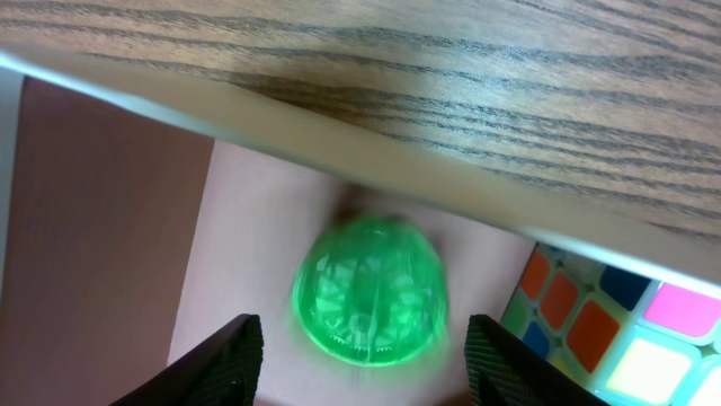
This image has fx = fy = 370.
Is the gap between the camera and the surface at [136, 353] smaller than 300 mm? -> yes
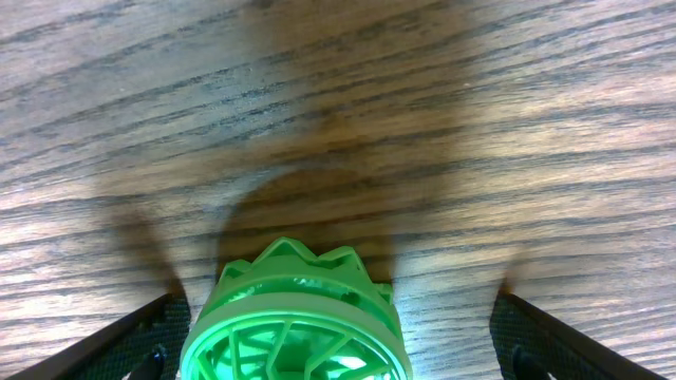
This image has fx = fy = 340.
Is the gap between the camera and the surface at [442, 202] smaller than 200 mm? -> yes
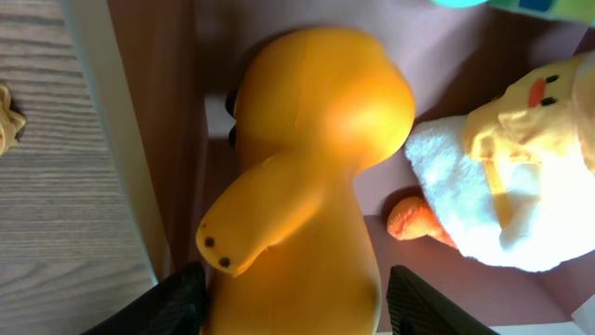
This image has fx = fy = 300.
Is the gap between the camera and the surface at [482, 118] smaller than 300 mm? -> yes
